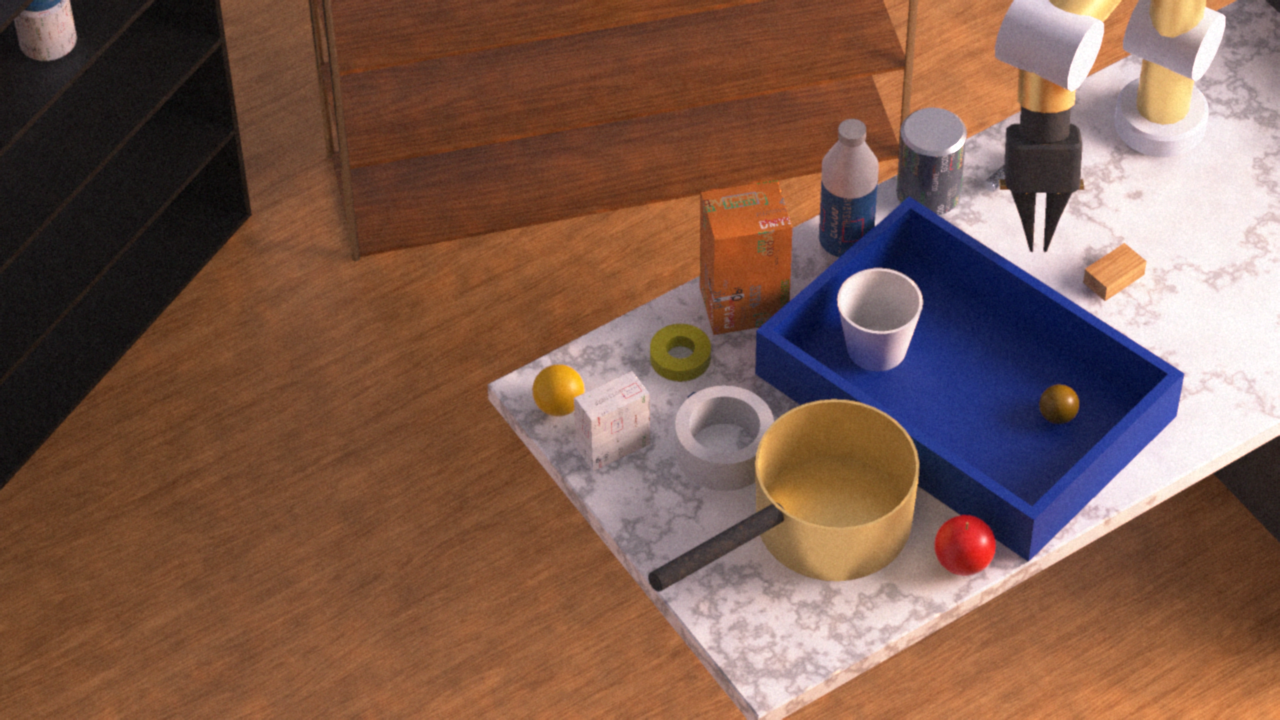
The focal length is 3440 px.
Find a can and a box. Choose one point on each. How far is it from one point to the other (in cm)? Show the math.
Can: pixel (931, 159), depth ≈ 383.1 cm
Box: pixel (744, 255), depth ≈ 370.8 cm
Offset across the image ≈ 23.9 cm
Depth offset = 383.1 − 370.8 = 12.3 cm
Straight-line distance = √(offset across the image² + depth offset²) = √(23.9² + 12.3²) = 26.9 cm
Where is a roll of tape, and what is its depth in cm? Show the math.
Position in the image: (716, 412)
Edge pixels: (704, 486), (734, 387)
Size in pixels = √((734 − 704)² + (486 − 387)²) = 103 px
True size ≈ 11.4 cm
Depth = focal length × true size / size in pixels = 3440 × 11.4 / 103 = 380.7 cm
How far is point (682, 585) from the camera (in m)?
3.59
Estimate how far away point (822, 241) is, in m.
3.86
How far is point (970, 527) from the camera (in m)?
3.56
